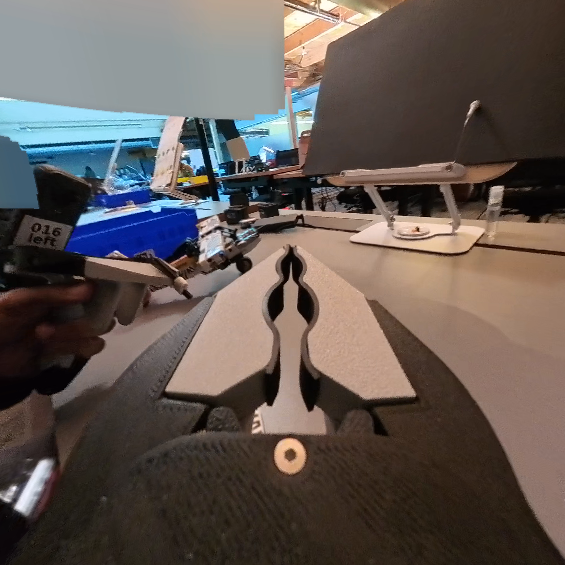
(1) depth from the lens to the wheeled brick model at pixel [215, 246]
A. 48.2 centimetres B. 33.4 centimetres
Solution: B
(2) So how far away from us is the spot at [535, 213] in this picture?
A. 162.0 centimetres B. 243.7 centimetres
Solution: A
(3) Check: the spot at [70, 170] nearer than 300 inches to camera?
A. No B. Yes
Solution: B
